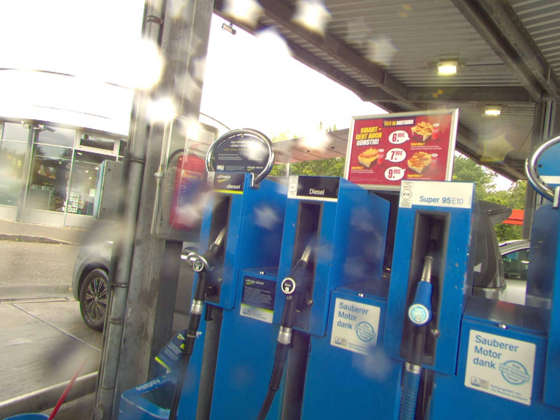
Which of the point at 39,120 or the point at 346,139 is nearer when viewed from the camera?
the point at 346,139

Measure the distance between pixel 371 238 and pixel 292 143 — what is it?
1266 cm

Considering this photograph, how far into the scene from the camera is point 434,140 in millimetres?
1195

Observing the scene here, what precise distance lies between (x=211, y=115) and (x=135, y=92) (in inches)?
24.4

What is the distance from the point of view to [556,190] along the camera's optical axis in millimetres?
6960

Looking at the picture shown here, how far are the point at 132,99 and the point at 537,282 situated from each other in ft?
7.69

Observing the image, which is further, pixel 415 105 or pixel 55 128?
pixel 55 128

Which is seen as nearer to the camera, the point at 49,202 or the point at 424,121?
the point at 424,121

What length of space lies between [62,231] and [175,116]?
11950 millimetres

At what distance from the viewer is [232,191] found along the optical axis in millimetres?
1383

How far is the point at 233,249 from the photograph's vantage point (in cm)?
297

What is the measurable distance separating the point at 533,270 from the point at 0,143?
18.7 meters

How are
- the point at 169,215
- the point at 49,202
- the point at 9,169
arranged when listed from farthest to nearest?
1. the point at 9,169
2. the point at 49,202
3. the point at 169,215

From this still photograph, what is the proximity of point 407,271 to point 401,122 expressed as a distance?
1.18 m

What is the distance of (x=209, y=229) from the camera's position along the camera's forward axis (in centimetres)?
196

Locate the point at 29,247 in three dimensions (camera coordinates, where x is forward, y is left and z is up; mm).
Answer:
(8825, 6262, -909)

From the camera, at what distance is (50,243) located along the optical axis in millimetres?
9833

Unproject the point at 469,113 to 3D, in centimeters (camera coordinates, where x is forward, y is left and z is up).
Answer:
(123, -68, 33)

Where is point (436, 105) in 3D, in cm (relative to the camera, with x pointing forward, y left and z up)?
(114, -52, 33)

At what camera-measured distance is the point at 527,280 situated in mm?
1301

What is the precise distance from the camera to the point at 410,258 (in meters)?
2.17

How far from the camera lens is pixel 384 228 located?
160cm

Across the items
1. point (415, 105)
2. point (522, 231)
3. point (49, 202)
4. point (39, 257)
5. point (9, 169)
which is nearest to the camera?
point (522, 231)
